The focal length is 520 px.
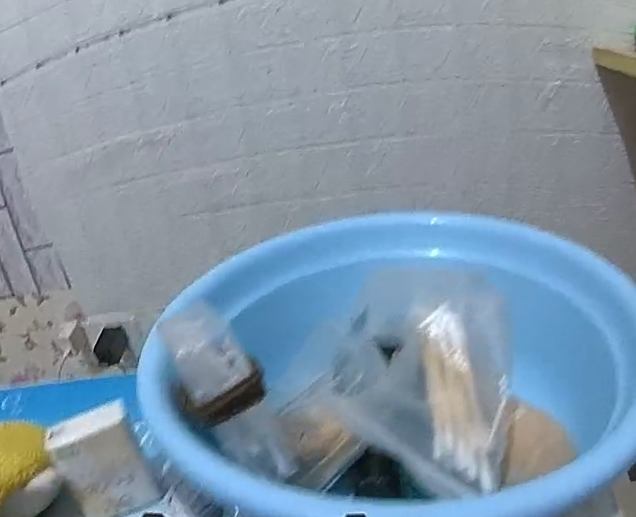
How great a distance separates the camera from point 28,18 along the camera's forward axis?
64.6 centimetres

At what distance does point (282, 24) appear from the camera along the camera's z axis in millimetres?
650

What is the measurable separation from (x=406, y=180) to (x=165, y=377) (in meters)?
0.57

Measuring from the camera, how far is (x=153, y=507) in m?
0.26

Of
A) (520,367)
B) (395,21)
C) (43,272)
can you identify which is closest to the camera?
(520,367)

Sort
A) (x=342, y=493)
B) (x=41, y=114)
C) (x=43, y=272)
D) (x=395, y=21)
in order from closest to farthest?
(x=342, y=493)
(x=395, y=21)
(x=41, y=114)
(x=43, y=272)

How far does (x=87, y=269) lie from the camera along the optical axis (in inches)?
33.30

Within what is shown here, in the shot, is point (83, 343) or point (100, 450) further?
point (83, 343)

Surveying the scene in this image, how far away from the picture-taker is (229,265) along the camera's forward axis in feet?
1.04

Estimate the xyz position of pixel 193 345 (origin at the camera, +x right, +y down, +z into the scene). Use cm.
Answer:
(-4.7, 3.2, 18.6)

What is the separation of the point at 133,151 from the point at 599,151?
688 millimetres

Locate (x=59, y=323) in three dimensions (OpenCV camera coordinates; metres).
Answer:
(-0.502, 0.108, 0.908)

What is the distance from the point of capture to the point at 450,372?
0.20m

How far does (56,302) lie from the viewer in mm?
887

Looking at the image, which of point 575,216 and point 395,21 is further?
point 575,216

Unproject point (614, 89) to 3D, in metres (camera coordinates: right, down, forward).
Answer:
(0.424, -0.269, 0.627)

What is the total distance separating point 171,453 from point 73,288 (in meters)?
0.80

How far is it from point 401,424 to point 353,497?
69 mm

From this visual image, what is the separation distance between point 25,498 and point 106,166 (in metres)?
0.62

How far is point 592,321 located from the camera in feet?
0.83

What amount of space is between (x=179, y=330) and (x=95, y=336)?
31.86 inches

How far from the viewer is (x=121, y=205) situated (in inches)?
31.02

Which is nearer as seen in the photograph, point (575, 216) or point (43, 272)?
point (575, 216)
